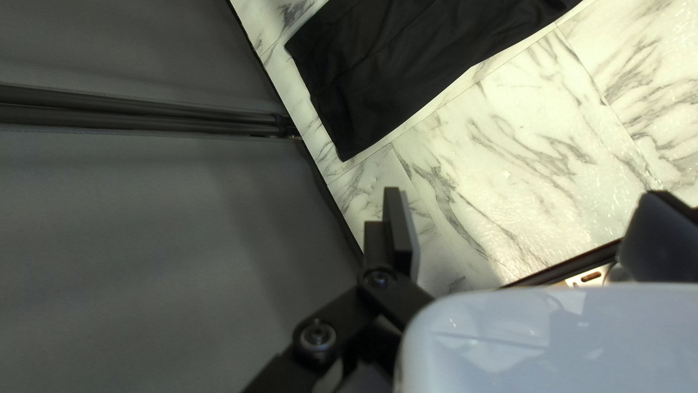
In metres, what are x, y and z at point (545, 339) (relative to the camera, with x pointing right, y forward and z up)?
(0.033, 0.067, -0.023)

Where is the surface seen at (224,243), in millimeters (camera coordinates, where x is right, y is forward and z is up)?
(-177, 550, -52)

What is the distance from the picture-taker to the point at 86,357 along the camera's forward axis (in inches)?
14.27

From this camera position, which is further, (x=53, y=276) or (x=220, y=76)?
(x=220, y=76)

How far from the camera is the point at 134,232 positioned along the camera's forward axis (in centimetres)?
45.8

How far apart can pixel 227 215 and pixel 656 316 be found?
560 millimetres

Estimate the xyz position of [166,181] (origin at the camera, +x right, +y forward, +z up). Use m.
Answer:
(-0.247, 0.527, 0.033)

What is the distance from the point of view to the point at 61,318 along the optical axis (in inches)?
14.24

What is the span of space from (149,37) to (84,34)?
0.111m

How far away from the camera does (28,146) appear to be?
1.359 ft

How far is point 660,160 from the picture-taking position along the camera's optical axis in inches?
20.84

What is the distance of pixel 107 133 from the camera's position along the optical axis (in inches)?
19.68

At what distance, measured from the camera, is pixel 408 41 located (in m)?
0.661

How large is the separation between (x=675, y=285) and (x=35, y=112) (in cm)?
56.0

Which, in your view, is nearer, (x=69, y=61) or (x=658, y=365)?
(x=658, y=365)

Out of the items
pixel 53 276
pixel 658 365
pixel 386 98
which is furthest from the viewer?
pixel 386 98

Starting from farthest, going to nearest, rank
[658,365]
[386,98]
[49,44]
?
[386,98]
[49,44]
[658,365]

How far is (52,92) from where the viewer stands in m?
0.457

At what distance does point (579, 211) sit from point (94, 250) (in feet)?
2.072

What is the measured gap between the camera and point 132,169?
49.7cm

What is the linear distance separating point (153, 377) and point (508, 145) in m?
0.566

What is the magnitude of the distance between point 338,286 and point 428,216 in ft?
0.662

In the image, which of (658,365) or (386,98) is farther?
(386,98)
